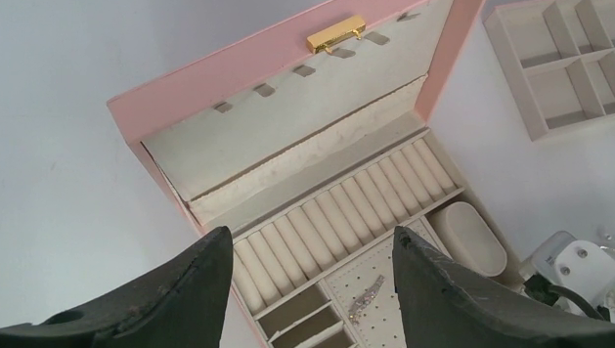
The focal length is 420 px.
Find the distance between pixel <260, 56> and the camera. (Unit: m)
around 0.21 m

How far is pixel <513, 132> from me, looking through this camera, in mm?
around 493 mm

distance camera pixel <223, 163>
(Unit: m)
around 0.28 m

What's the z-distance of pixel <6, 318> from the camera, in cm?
around 38 cm

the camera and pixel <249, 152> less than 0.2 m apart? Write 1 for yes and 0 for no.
0

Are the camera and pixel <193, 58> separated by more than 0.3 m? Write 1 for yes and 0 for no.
1

